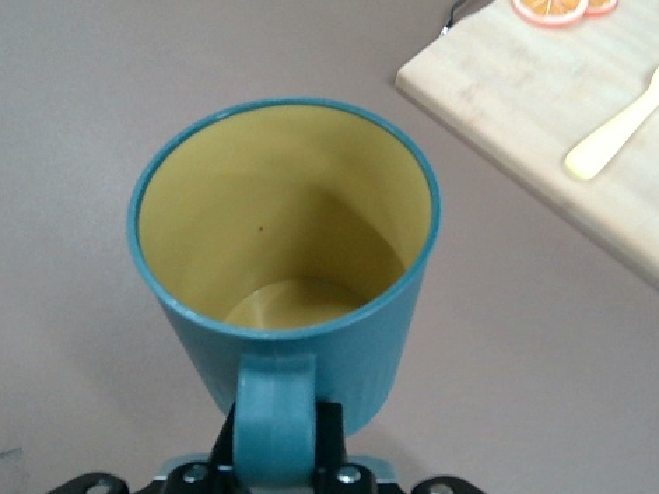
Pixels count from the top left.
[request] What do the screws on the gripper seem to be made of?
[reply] The screws seem to be made of metal.
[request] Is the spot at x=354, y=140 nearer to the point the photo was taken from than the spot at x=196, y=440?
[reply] yes
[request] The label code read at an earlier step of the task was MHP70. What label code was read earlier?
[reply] The label code read earlier was MHP70.
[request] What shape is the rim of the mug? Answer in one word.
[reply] Round
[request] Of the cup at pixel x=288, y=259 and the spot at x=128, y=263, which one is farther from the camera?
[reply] the spot at x=128, y=263
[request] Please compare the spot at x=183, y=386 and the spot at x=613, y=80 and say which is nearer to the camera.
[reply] the spot at x=183, y=386
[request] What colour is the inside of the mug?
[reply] Dull yellow
